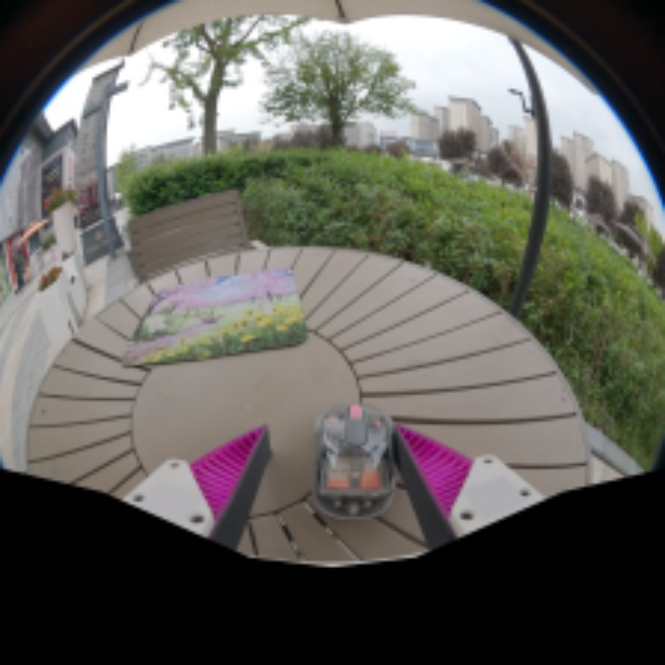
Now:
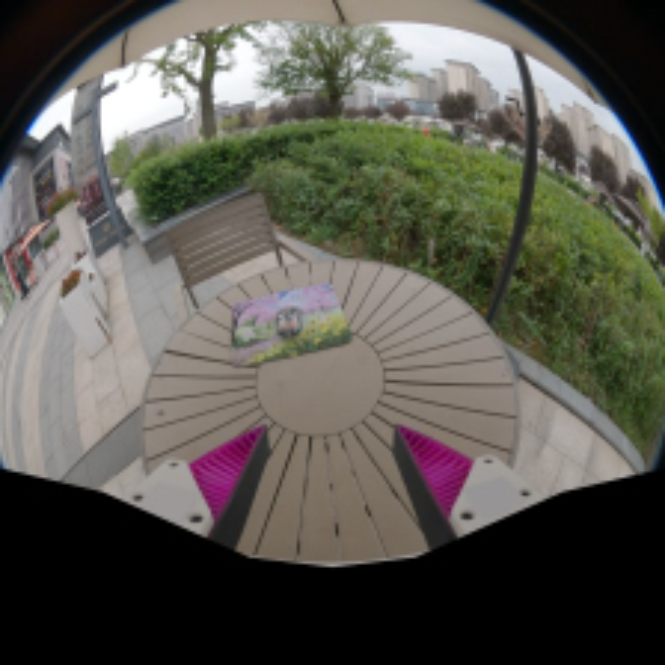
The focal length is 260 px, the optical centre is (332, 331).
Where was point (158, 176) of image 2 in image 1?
[150, 185]
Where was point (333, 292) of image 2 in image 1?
[292, 278]
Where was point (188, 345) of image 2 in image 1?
[93, 335]
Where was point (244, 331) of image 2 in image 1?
[155, 320]
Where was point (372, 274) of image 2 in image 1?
[353, 262]
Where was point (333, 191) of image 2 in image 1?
[325, 213]
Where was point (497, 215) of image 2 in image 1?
[501, 232]
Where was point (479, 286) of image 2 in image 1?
hidden
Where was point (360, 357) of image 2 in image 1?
[316, 369]
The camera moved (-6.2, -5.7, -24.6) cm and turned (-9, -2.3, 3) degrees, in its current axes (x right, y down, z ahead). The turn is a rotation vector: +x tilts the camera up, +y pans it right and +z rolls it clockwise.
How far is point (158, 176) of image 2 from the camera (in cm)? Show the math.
Same point in image 1: (150, 185)
Lens distortion: too large to triangulate
Depth by eye ≈ 219.2 cm
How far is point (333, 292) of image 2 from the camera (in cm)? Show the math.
Same point in image 1: (292, 278)
Lens distortion: small
Corrected for the turn = (292, 278) rotated by (9, 2.3, -3) degrees = (297, 236)
Disparity in y = 236 - 292 = -56 px
Pixels from centre = 236 - 331 = -95 px
Depth = (focal length * move down - pixels from centre * move ahead) / disparity = (260 * (-5.7) - (-95) * (-24.6)) / (-56) = (-1482 - 2337) / (-56) = -3819 / (-56) = 68.2 cm
